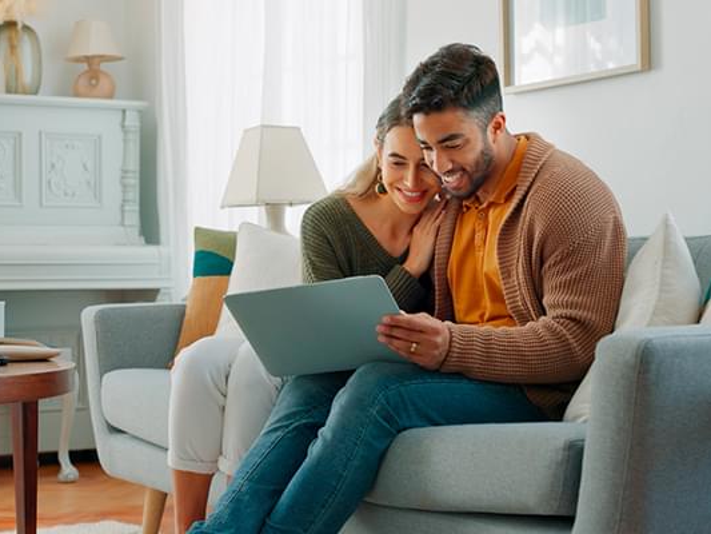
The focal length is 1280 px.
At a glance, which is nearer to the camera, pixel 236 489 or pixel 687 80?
pixel 236 489

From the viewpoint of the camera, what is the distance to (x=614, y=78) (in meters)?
3.24

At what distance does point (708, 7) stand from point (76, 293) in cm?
290

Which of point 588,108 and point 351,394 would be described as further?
point 588,108

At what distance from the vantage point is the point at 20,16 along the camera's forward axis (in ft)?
16.0

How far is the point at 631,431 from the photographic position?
1.78 meters

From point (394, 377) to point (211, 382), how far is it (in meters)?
0.63

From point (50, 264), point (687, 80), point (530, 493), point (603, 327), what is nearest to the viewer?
point (530, 493)

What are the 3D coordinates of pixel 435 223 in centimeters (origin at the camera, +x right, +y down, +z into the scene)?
(17, -9, 268)

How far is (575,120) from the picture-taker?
3.38 metres

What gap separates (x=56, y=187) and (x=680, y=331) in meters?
3.54

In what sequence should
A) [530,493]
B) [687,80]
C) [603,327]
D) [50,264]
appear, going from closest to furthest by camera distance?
[530,493] < [603,327] < [687,80] < [50,264]

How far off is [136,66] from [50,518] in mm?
2077

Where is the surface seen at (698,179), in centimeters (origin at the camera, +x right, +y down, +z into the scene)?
(80, -20, 298)

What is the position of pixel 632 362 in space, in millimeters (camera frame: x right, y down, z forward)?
(381, 131, 1751)

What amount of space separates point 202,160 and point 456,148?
2.44m

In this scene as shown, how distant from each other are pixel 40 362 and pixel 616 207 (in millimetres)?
1374

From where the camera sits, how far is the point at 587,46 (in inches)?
130

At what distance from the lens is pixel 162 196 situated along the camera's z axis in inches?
190

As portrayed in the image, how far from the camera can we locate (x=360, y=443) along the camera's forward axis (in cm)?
216

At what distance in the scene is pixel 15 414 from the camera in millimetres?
3003

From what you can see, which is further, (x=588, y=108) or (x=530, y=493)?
(x=588, y=108)

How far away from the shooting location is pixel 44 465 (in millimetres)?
4801
